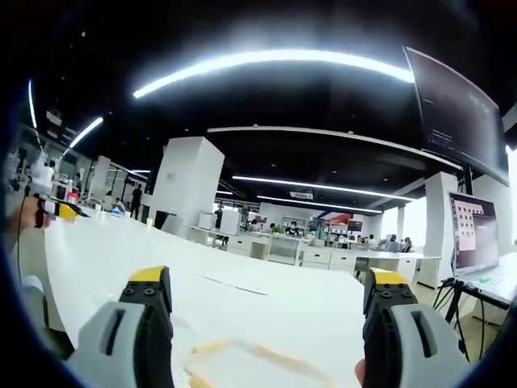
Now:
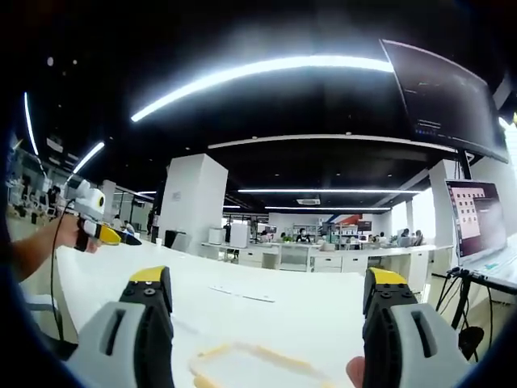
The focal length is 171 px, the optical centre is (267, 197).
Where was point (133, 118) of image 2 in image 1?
[134, 95]
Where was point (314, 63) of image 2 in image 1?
[326, 59]
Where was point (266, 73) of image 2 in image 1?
[275, 62]
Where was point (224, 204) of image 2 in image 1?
[218, 190]
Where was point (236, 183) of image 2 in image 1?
[231, 170]
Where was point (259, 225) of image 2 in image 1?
[250, 213]
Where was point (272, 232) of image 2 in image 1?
[262, 222]
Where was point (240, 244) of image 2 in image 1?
[230, 231]
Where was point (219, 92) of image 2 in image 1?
[225, 76]
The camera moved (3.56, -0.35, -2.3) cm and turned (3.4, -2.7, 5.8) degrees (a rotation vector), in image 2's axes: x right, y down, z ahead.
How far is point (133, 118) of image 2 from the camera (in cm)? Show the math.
Match in image 1: (134, 95)
Lens distortion: too large to triangulate
Estimated depth ≈ 203.4 cm
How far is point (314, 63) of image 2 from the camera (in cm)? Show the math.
Match in image 1: (326, 59)
Lens distortion: too large to triangulate
Estimated depth ≈ 129.4 cm
